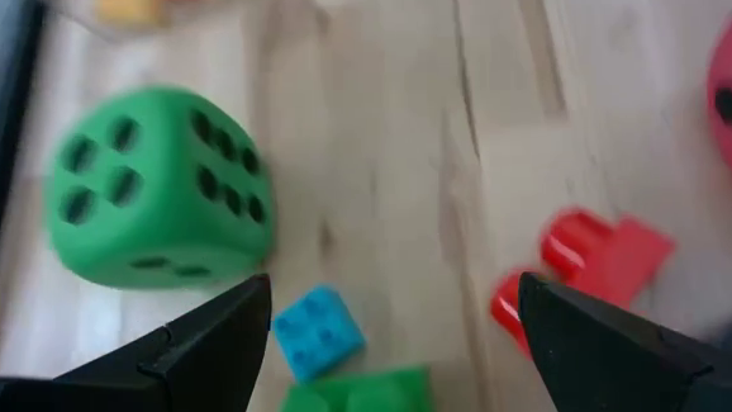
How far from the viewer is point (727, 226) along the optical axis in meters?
0.168

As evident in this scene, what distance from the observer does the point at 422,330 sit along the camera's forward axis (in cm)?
19.4

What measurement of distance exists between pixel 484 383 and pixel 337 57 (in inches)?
7.94

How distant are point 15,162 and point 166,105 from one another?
0.247 metres

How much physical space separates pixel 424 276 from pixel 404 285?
0.036 ft

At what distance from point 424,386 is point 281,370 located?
0.254ft

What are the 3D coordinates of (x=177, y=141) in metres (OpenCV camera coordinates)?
(-0.081, -0.028, 0.176)

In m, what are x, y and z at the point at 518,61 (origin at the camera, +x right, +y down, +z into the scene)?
(0.080, -0.076, 0.219)

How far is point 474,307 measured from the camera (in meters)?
0.190

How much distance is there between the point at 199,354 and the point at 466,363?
0.145 metres

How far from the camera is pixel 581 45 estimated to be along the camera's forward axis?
21.1 centimetres

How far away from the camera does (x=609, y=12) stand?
0.211 m

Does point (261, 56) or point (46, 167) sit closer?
point (261, 56)

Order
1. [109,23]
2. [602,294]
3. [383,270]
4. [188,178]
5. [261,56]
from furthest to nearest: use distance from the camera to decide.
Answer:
[109,23] → [261,56] → [383,270] → [188,178] → [602,294]

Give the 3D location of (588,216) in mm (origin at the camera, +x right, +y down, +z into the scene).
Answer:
(91, 4, 168)

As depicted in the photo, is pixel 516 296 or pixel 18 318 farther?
pixel 18 318

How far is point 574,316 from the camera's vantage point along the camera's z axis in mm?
82

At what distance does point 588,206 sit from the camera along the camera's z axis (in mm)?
187

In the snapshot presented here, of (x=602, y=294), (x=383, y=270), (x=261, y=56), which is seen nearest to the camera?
(x=602, y=294)

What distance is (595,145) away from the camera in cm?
19.4

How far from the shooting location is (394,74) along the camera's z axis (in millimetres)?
242

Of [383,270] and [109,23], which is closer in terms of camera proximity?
[383,270]

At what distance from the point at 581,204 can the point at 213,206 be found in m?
0.165
